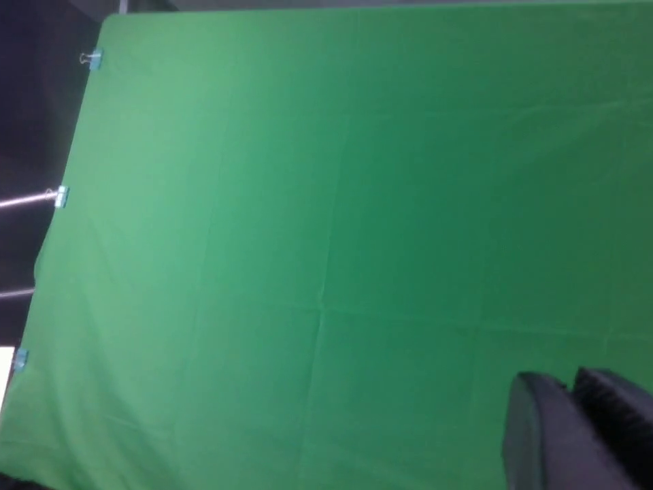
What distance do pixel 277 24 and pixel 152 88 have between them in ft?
0.697

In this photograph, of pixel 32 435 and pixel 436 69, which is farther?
pixel 32 435

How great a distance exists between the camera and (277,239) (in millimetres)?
753

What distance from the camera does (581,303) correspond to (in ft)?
1.893

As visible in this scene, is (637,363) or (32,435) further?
(32,435)

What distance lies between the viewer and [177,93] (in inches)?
34.48

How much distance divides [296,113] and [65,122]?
45.1cm

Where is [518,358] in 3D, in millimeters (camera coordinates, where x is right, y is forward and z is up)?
(186, 593, -111)

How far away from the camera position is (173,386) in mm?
781

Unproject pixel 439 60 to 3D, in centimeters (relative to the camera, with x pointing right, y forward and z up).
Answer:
(12.7, 69.6, 20.8)

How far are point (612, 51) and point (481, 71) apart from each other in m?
0.129

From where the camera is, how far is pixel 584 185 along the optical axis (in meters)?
0.597

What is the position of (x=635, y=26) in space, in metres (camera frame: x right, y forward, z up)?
(0.303, 0.605, 0.214)

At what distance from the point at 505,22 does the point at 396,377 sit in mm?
398

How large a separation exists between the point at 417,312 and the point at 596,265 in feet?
0.597

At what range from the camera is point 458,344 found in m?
0.623

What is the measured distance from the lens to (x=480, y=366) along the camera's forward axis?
609mm

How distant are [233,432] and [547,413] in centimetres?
68.2

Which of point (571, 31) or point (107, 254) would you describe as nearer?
point (571, 31)

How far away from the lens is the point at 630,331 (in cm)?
55.3

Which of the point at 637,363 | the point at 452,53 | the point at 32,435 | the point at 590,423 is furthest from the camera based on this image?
the point at 32,435

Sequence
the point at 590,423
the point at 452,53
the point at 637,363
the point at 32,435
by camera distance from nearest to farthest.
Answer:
the point at 590,423 → the point at 637,363 → the point at 452,53 → the point at 32,435

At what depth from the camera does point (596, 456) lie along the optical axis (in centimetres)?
8.1
